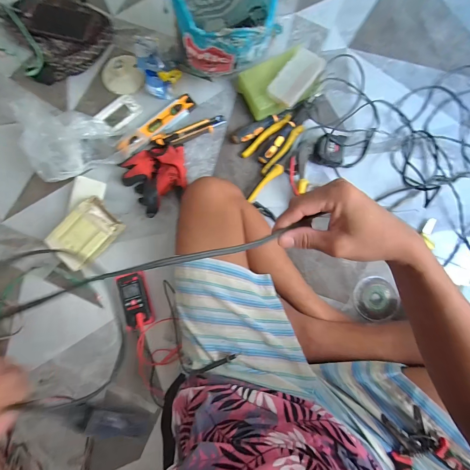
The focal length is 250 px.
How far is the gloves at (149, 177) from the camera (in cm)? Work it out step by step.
Edge pixels: (127, 186), (182, 145)
Physical size parallel to the image plane ~ 15.6 cm
Apparent size = sqrt((182 - 127)**2 + (186 - 145)**2) = 69 px
Depth = focal length * physical size / apparent size = 250 * 15.6 / 69 = 56.5 cm
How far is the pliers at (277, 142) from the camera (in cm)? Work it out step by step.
Edge pixels: (247, 157), (306, 101)
Physical size parallel to the image plane ~ 18.8 cm
Apparent size = sqrt((306 - 247)**2 + (157 - 101)**2) = 81 px
Depth = focal length * physical size / apparent size = 250 * 18.8 / 81 = 58.0 cm
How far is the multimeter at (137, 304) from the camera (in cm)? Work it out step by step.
Edge pixels: (122, 275), (134, 329)
Physical size parallel to the image plane ~ 12.2 cm
Apparent size = sqrt((134 - 122)**2 + (329 - 275)**2) = 55 px
Depth = focal length * physical size / apparent size = 250 * 12.2 / 55 = 55.5 cm
